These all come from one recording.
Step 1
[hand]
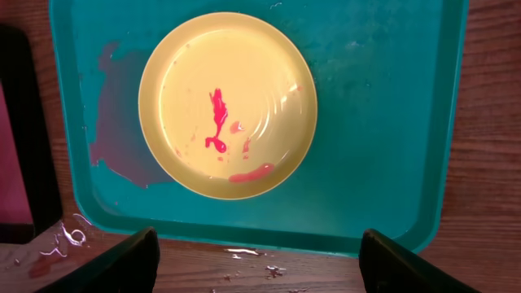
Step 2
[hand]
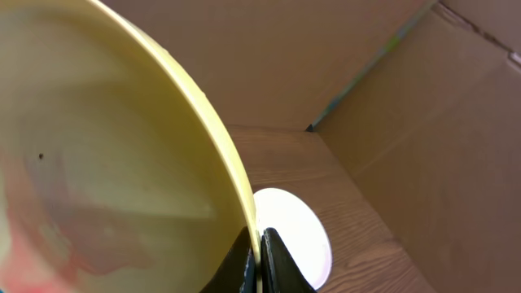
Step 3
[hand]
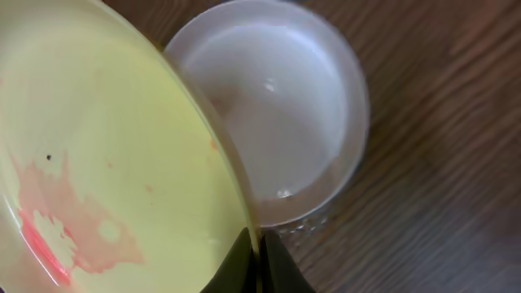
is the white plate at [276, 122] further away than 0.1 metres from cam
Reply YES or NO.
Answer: YES
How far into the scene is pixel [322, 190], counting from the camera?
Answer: Close to 0.212 metres.
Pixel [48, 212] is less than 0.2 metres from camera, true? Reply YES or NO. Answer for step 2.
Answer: YES
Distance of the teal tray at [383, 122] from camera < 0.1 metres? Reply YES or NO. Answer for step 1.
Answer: NO
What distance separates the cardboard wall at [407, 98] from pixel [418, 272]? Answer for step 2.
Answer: Around 0.431 metres.
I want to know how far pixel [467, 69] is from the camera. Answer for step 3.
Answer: Estimated at 0.194 metres.
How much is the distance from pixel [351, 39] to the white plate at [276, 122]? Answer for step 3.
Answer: 0.090 metres or so.
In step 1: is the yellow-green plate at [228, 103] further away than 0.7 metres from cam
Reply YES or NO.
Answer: NO
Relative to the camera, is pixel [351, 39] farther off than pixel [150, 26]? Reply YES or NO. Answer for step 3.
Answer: NO
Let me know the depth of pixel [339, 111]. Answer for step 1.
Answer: 0.264 metres or so.
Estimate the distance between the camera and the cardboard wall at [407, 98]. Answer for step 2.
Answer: 0.675 metres.
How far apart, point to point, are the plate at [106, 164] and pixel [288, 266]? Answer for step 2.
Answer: The distance is about 0.103 metres.
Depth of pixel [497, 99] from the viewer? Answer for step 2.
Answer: 0.556 metres or so.
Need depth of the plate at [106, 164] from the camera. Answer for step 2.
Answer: That's 0.126 metres.
